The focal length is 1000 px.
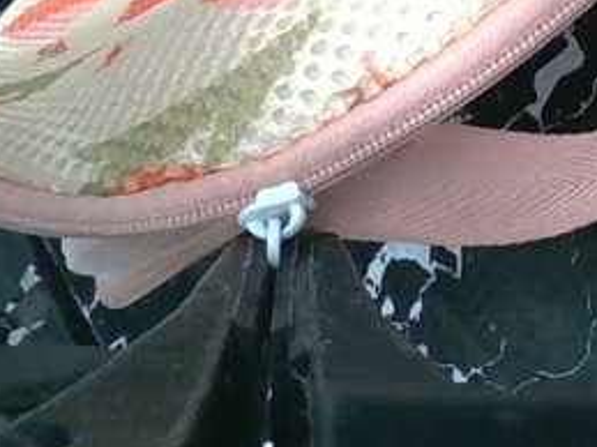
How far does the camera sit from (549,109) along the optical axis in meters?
0.21

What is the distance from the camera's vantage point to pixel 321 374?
90mm

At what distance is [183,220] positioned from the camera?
136 millimetres

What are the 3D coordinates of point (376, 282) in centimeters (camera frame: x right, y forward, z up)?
(1.9, 24.3, -1.4)

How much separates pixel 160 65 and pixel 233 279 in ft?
0.13

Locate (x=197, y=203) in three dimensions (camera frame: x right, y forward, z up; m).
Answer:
(-0.013, 0.134, 0.003)

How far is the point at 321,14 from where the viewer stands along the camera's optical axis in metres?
0.14

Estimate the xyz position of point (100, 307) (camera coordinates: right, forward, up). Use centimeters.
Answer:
(-6.2, 32.0, -2.6)

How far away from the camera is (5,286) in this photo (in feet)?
1.17

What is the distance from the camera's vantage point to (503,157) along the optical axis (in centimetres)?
18.6

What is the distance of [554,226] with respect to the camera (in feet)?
0.63

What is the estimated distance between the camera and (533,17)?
122 mm

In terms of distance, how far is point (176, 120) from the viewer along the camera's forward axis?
13.8 cm
